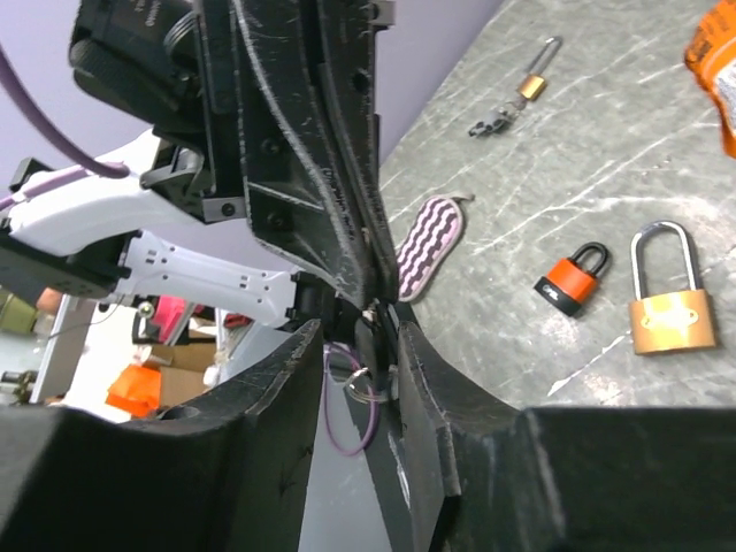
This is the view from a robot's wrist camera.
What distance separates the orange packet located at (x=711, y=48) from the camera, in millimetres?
358 mm
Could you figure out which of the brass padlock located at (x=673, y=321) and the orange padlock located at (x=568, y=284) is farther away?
the orange padlock
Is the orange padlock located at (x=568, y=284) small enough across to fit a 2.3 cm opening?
no
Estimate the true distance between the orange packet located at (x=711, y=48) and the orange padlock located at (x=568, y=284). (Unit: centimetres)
21.9 cm
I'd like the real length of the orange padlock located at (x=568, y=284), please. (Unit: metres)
0.071 m
